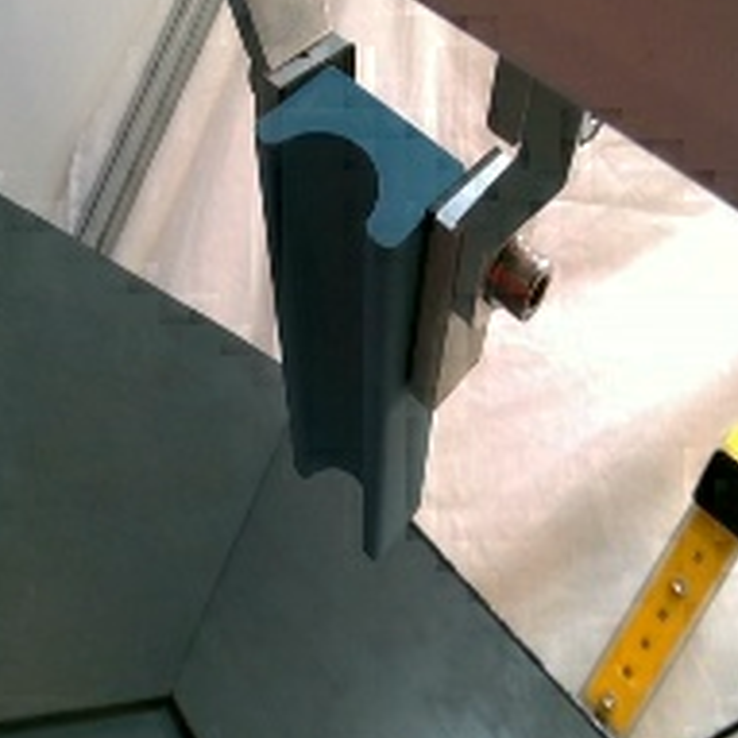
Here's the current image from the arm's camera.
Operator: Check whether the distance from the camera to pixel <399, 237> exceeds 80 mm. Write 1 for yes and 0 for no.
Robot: 1
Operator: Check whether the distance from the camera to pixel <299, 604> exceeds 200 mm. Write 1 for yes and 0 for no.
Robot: 1
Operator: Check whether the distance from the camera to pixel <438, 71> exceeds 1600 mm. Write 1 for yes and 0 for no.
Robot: 0
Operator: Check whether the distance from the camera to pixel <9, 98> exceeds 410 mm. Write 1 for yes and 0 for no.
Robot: 1
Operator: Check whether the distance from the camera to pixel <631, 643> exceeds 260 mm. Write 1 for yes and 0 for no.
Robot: 1
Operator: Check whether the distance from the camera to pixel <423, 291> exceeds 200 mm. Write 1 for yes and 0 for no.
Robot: 0
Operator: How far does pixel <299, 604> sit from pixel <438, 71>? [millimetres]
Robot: about 446 mm
